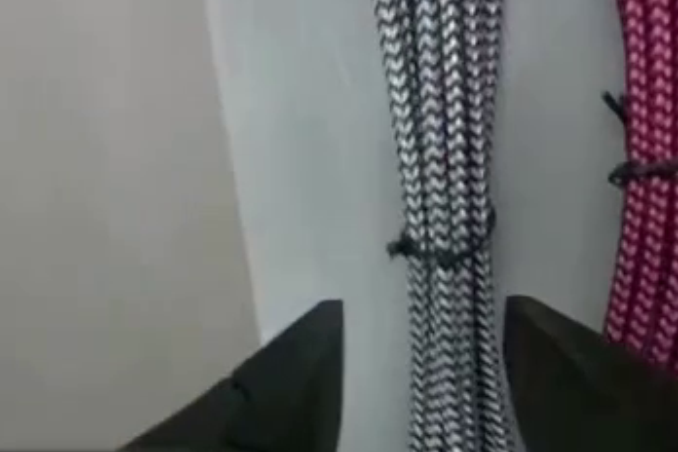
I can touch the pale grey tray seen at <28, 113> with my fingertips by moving 0.065 m left, 0.035 m up and 0.005 m forward.
